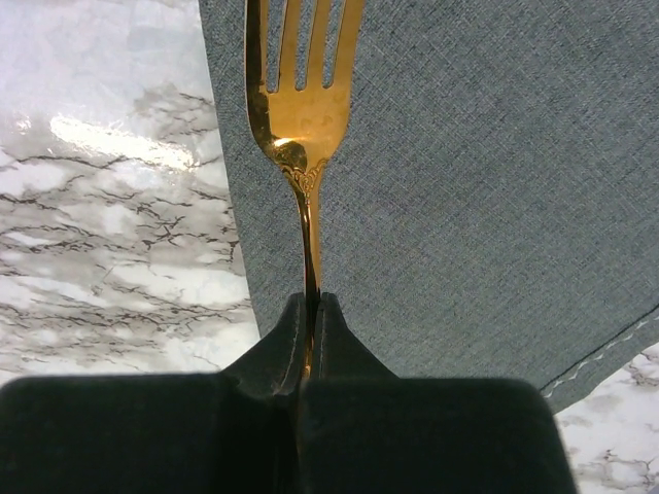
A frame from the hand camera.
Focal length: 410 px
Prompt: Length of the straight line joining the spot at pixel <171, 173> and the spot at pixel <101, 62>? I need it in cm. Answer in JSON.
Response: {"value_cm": 5.0}

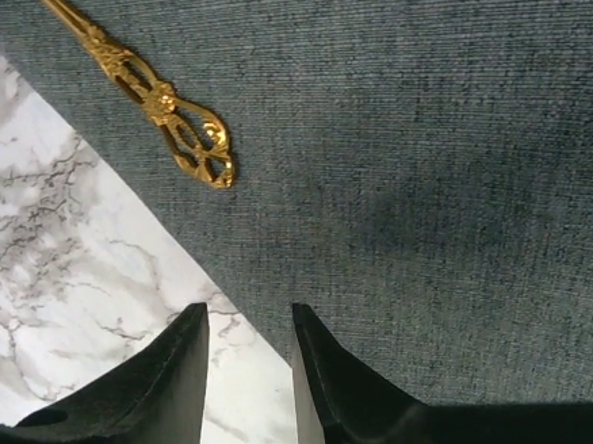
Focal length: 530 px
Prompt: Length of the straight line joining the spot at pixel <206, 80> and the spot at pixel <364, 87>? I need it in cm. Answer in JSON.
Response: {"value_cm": 4.9}

